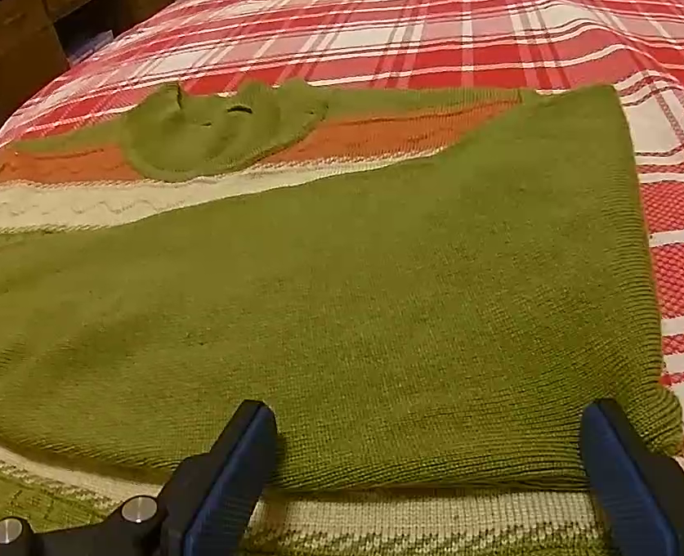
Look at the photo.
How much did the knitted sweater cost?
Can't tell from the photo.
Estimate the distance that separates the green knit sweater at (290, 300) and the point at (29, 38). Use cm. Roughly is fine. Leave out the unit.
164
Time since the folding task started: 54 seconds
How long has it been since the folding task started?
54 seconds
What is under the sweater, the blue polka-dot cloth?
The cloth under the sweater is not blue with polka dots; it is red and white plaid.
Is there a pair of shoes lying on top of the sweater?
No, there are no shoes on the sweater.
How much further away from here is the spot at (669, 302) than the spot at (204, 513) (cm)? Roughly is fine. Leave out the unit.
6
